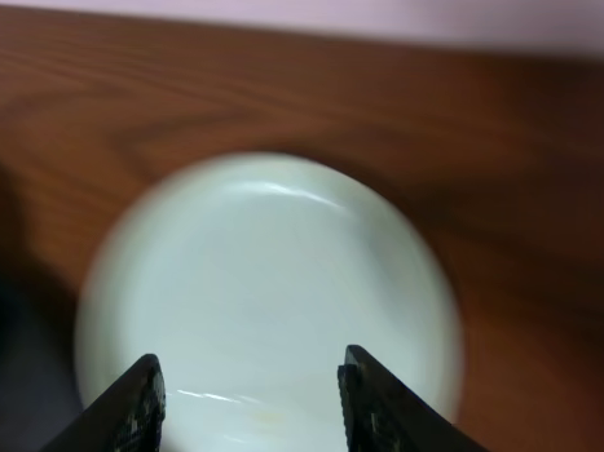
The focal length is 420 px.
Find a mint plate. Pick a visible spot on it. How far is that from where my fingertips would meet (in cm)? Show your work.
Where the fingertips would meet: at (239, 384), depth ~ 9.5 cm
Mint plate: at (270, 273), depth ~ 23.6 cm
Forward = object depth - fingertip depth = 23.6 - 9.5 = 14.1 cm
Right of the fingertips ~ 1.7 cm
Down from the fingertips ~ -1.1 cm
Total distance = sqrt(forward**2 + right**2 + down**2) = sqrt(14.1**2 + 1.7**2 + (-1.1)**2) = 14.2 cm
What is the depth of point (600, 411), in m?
0.189
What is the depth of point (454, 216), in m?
0.224
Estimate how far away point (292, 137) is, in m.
0.257
